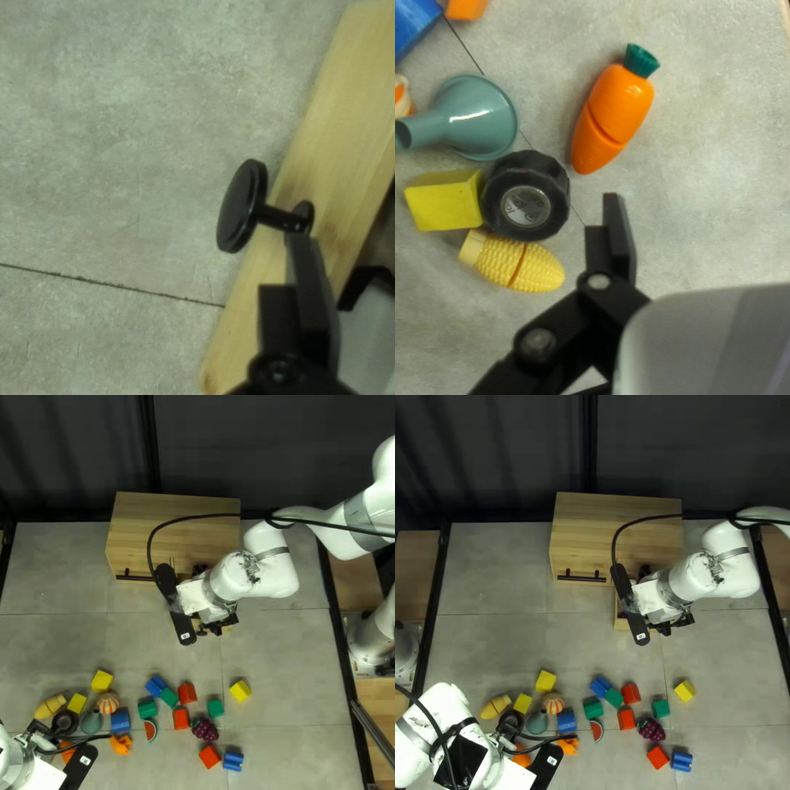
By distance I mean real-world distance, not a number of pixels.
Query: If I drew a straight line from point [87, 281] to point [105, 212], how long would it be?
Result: 3cm.
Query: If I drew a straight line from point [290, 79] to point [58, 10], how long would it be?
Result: 8cm.
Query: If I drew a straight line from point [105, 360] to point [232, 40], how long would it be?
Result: 13cm.
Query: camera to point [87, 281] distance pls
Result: 23cm.
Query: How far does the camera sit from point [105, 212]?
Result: 23cm.
